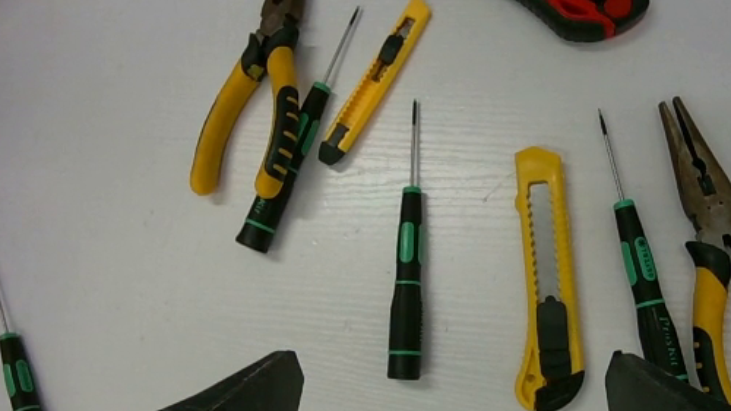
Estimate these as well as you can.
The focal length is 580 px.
Reading the photo as a north-up map, which of the small yellow knife at 375,75 or the yellow utility knife at 546,280 would you reach first when walking in from its northern edge?
1) the yellow utility knife
2) the small yellow knife
2)
Which side of the yellow utility knife at 546,280, left or right in the camera view, faces away from the small yellow knife at 375,75?
1) left
2) right
2)
Split the photo with one vertical cut so the small yellow knife at 375,75 and the yellow utility knife at 546,280 land in different parts: is the yellow utility knife at 546,280 in the right or left part?
1) left
2) right
2)
